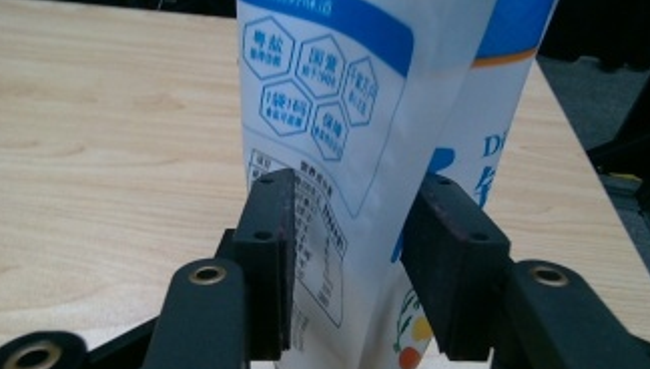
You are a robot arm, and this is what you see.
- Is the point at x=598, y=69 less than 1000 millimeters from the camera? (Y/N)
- N
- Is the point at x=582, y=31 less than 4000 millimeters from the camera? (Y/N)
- Y
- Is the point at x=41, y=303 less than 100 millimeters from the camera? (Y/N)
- N
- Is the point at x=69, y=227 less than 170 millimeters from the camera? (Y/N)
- N
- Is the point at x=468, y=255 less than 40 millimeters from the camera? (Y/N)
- N
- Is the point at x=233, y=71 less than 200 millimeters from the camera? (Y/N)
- N
